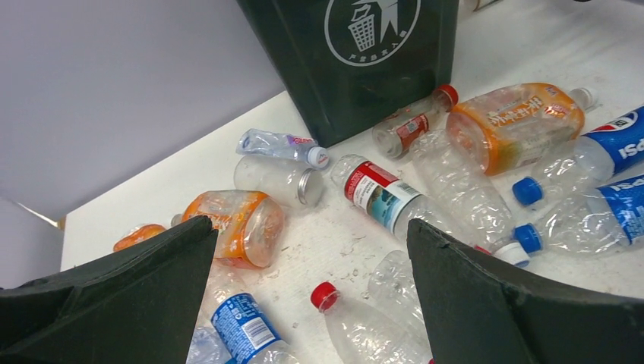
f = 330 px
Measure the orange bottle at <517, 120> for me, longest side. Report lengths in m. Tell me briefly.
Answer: Around 0.195 m long.
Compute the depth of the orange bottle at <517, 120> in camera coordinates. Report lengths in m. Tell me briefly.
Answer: Somewhere near 0.429 m.
